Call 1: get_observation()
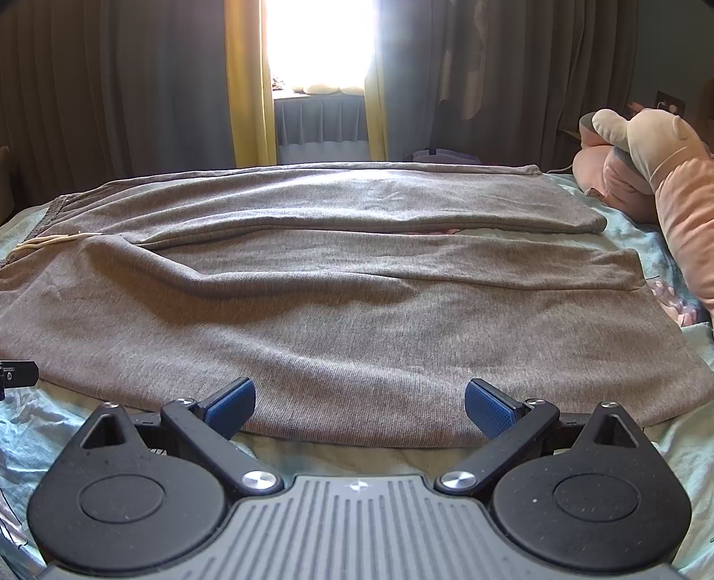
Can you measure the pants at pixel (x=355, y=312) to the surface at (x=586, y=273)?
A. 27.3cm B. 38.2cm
A
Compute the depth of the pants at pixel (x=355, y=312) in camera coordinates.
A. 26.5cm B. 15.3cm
A
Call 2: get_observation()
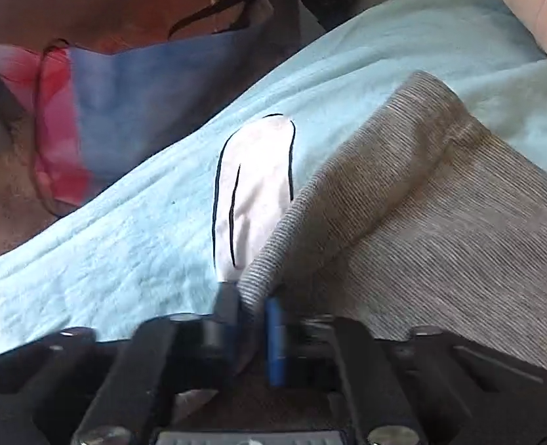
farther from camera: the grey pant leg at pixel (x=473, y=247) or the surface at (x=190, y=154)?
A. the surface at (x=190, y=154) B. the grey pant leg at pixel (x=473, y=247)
A
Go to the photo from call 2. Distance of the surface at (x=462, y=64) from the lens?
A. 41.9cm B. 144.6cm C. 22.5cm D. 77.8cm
C
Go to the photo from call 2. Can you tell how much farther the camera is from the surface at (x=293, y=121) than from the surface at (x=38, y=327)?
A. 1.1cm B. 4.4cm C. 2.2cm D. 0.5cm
B
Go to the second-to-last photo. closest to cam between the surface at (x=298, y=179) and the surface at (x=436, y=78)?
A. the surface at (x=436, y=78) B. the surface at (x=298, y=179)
B
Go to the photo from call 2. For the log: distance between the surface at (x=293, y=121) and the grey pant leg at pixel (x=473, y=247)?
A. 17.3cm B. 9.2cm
B
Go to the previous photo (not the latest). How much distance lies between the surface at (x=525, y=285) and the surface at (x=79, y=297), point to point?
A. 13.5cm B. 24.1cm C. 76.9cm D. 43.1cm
D
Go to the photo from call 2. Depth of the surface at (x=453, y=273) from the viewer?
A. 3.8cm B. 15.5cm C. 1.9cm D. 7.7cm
B
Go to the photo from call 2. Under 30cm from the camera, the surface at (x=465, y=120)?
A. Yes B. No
A
